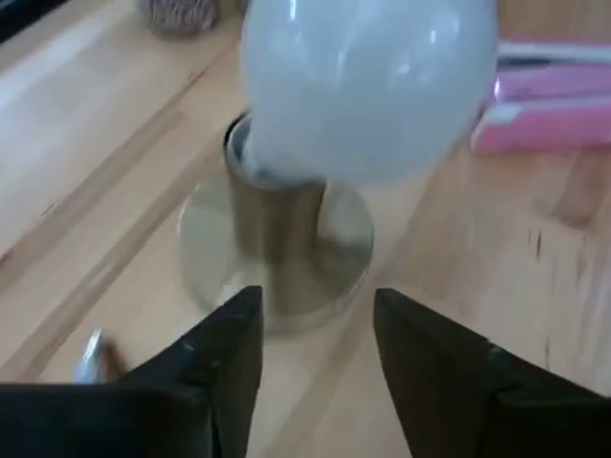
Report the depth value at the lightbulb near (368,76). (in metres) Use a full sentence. Seen from the camera, the lightbulb near (368,76) lies at a depth of 0.09 metres.
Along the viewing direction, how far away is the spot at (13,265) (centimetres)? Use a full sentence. Along the camera's viewing axis, the spot at (13,265) is 20 centimetres out.
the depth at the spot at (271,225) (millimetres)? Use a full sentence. The depth of the spot at (271,225) is 166 millimetres.
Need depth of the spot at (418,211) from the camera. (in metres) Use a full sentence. Measured from the camera, the spot at (418,211) is 0.24 metres away.
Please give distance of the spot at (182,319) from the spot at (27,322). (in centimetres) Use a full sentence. From the spot at (182,319) to the spot at (27,322) it is 7 centimetres.
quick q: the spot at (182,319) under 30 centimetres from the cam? Yes.
